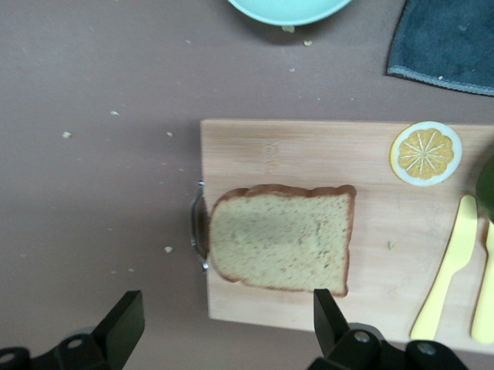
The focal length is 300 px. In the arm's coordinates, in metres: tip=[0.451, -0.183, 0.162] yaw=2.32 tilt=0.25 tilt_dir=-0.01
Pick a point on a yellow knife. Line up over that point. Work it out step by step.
Yellow knife: at (464, 234)
Going straight down, the gripper lands at: (260, 208)
Error right in the picture ~ 0.192 m
Error up in the picture ~ -0.021 m
Picture right, in the arm's axes = (cos(yaw), sin(yaw)) = (cos(2.32), sin(2.32)) = (-0.681, 0.732)
Picture up, in the arm's axes = (-sin(yaw), cos(yaw)) = (-0.732, -0.681)
Move = error right * picture right + error up * picture up = 0.192 * (-0.681, 0.732) + (-0.021) * (-0.732, -0.681) = (-0.115, 0.155) m
Target = tip + move = (0.451, -0.183) + (-0.115, 0.155) = (0.336, -0.028) m
Length of the move = sqrt((-0.115)**2 + 0.155**2) = 0.193 m
Lined up before the move (within 0.02 m)? 0.193 >= 0.02, so no
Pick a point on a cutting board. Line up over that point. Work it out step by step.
Cutting board: at (404, 221)
Going straight down, the gripper lands at: (260, 208)
Error right in the picture ~ 0.138 m
Error up in the picture ~ -0.012 m
Picture right, in the arm's axes = (cos(yaw), sin(yaw)) = (cos(2.32), sin(2.32)) = (-0.681, 0.732)
Picture up, in the arm's axes = (-sin(yaw), cos(yaw)) = (-0.732, -0.681)
Move = error right * picture right + error up * picture up = 0.138 * (-0.681, 0.732) + (-0.012) * (-0.732, -0.681) = (-0.085, 0.109) m
Target = tip + move = (0.451, -0.183) + (-0.085, 0.109) = (0.366, -0.074) m
Length of the move = sqrt((-0.085)**2 + 0.109**2) = 0.138 m
Lined up before the move (within 0.02 m)? 0.138 >= 0.02, so no
